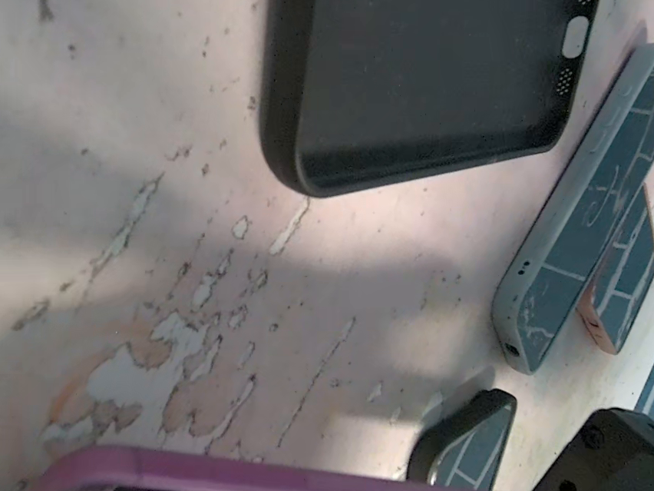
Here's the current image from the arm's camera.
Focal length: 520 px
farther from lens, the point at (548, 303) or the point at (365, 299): point at (548, 303)
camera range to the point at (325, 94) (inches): 4.6
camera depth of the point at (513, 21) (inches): 7.0
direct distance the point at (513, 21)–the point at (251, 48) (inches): 4.2
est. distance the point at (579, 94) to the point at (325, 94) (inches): 6.7
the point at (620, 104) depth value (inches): 10.6
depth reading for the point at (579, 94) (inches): 9.8
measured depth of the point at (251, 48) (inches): 4.0
